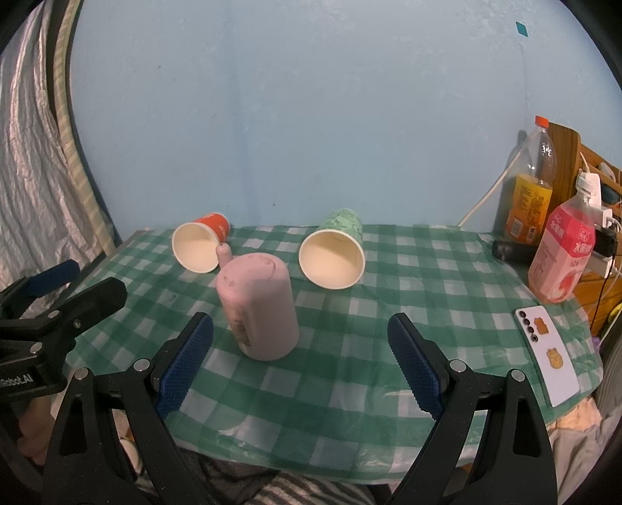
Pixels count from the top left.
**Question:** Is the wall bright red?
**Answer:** No, it's light blue.

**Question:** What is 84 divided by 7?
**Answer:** It's 12.

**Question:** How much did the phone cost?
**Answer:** The photo can't show that.

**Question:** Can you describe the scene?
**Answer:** A table with a green and white checkered cover stands against a light blue wall. Two paper cups lie on their sides near a pink container, with two plastic bottles and a phone on the right. Black gripper jaws with blue pads reach in from the bottom and left.

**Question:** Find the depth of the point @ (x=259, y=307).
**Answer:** I'd estimate 19.2 cm.

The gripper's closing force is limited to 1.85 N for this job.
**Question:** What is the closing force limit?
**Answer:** The closing force is limited to 1.85 N.

